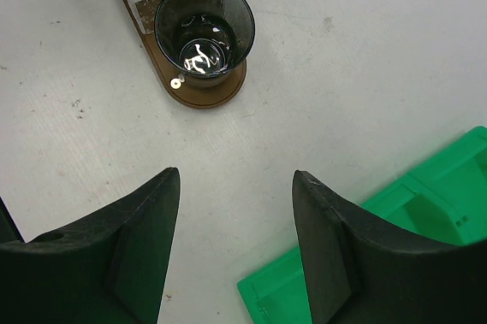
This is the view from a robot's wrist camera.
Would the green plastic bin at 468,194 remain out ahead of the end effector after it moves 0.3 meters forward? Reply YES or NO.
NO
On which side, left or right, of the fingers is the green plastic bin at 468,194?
Right
